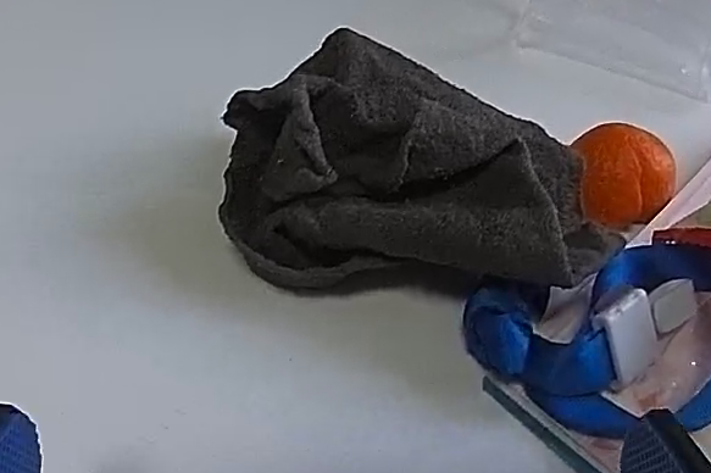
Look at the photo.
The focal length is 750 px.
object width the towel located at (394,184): 6 centimetres
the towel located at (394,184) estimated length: 9 centimetres
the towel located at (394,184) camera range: 18 centimetres
